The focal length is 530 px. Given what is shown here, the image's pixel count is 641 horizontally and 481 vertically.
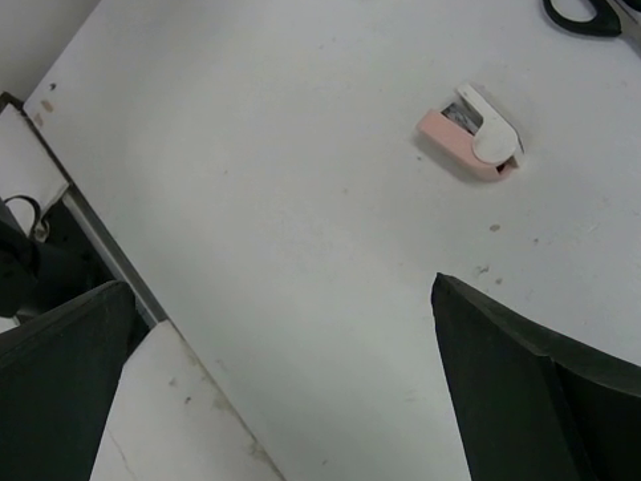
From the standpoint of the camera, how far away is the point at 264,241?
15.58 inches

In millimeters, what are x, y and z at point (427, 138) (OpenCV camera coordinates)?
(73, -69, 357)

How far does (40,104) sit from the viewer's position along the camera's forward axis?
0.592 metres

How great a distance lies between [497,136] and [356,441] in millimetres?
202

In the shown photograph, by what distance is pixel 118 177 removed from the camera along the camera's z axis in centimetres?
49.2

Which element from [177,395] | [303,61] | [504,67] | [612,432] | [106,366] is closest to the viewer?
[612,432]

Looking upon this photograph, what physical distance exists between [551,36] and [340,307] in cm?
22.3

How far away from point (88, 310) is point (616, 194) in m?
0.284

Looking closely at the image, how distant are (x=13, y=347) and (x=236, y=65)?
407 millimetres

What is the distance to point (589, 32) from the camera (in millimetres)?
323

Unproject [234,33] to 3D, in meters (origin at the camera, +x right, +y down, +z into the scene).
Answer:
(-0.080, -0.190, 0.473)

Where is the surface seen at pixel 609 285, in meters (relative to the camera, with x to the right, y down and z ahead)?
(0.155, 0.024, 0.286)

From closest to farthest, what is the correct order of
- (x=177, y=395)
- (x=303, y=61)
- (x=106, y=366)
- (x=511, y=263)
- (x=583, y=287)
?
(x=106, y=366) → (x=583, y=287) → (x=511, y=263) → (x=177, y=395) → (x=303, y=61)

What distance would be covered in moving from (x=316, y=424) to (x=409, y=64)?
0.258 metres

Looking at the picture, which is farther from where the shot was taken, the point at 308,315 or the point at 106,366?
the point at 308,315

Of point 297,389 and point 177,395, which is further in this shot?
point 177,395

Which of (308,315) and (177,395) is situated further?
(177,395)

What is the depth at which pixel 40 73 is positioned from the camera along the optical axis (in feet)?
2.099

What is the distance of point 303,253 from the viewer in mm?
377

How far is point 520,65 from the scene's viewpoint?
341 millimetres

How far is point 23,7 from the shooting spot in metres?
0.582

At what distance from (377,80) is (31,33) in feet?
1.529

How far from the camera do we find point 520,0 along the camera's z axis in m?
0.353
